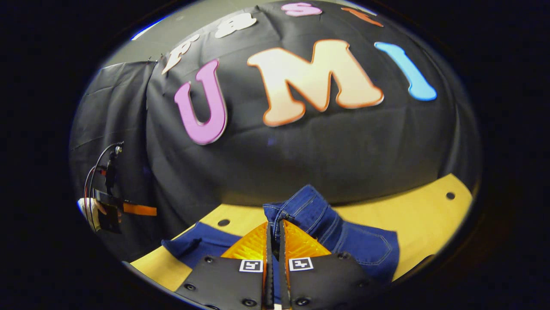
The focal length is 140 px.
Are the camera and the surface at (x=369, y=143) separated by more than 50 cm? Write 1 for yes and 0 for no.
0
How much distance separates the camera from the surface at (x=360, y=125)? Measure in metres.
Its depth is about 0.360 m.
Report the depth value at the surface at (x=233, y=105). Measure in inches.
It's 18.6 in away.
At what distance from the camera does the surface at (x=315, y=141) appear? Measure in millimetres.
Roughly 430 mm.
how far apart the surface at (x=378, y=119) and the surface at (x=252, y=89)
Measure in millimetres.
approx 442 mm
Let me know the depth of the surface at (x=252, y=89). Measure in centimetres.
Close to 43.0 cm.
